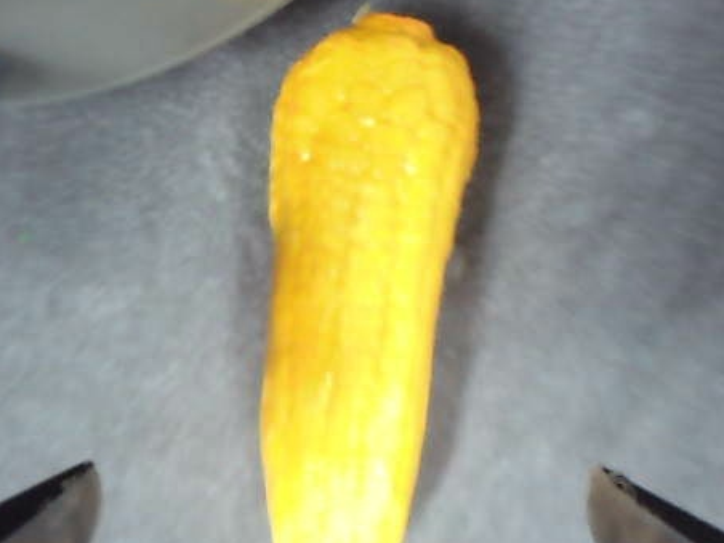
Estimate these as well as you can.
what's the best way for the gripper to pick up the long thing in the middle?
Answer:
close the jaws gently across its narrow width, from the left and right sides.
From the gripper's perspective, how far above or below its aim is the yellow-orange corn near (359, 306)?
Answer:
2.7 centimeters up
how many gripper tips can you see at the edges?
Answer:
there are two, one at each lower side.
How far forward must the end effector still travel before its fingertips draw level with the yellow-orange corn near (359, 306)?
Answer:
about 2.4 centimeters
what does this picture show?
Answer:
a yellow ear of corn, maybe a toy, lies on a grey surface with part of a greyish rounded dish at the top left and gripper tips at the lower edges.
